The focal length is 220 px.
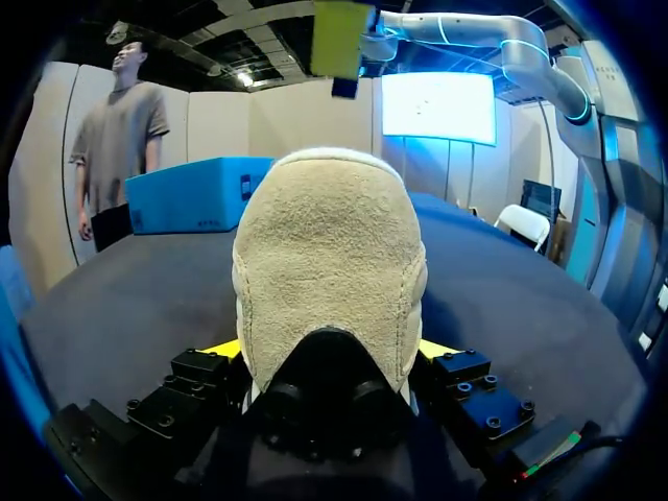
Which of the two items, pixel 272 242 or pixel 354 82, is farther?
pixel 354 82

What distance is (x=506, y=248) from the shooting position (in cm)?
33.1

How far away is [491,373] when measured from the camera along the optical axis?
4.26 inches

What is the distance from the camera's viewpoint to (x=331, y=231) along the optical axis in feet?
0.243

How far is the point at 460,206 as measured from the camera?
1826mm

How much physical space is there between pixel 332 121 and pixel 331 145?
0.277 m

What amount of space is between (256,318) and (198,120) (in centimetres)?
278.1

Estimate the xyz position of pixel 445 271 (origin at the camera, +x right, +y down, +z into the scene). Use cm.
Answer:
(14.1, 2.1, 25.0)

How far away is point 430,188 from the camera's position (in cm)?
202.8

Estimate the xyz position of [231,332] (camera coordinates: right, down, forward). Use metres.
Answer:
(-0.079, 0.060, 0.152)

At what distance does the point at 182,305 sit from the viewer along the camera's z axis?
6.88 inches

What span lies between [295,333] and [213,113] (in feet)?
9.359

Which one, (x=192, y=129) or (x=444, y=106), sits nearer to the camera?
(x=444, y=106)

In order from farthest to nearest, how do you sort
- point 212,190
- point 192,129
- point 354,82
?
point 192,129, point 212,190, point 354,82

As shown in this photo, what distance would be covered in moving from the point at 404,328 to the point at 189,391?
0.280ft

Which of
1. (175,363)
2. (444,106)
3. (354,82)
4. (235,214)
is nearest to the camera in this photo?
(175,363)

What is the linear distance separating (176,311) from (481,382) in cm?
23.1

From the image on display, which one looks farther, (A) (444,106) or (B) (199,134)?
(B) (199,134)

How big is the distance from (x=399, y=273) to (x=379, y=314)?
0.016 meters

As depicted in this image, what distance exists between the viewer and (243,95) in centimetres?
206.9

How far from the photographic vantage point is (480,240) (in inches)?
14.46

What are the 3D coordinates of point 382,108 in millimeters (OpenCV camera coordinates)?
(477, -1400, 1721)

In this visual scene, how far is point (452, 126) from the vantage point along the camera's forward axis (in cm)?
141.4
